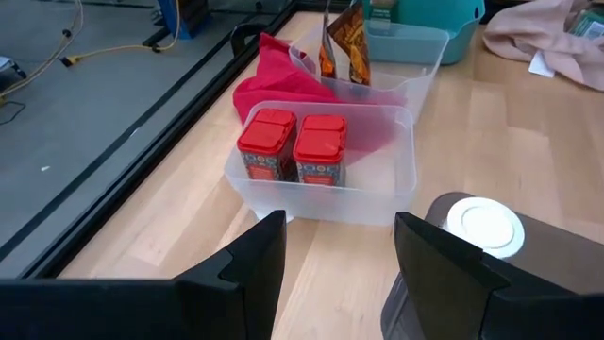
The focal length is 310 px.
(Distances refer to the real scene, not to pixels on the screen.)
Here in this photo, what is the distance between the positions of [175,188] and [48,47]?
3458mm

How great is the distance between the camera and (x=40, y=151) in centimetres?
181.6

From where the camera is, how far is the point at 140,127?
1.881m

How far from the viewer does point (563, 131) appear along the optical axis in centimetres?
39.0

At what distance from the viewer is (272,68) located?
0.472 meters

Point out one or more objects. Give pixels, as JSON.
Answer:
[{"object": "clear tray", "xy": [378, 193]}]

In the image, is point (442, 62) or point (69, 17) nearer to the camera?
point (442, 62)

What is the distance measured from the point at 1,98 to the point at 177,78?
134.6 cm

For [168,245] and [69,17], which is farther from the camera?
[69,17]

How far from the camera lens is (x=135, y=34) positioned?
9.243 feet

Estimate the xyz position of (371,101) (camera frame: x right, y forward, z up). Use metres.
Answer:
(0.087, 0.399, 0.094)

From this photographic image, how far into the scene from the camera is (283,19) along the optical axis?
0.664 meters

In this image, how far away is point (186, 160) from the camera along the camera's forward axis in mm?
417

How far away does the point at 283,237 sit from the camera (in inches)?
3.76

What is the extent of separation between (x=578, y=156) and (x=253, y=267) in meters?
0.451

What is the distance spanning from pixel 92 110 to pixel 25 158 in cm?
47.7

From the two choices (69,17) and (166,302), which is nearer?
(166,302)

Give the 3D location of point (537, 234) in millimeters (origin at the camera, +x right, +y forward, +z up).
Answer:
(171, 223, -45)
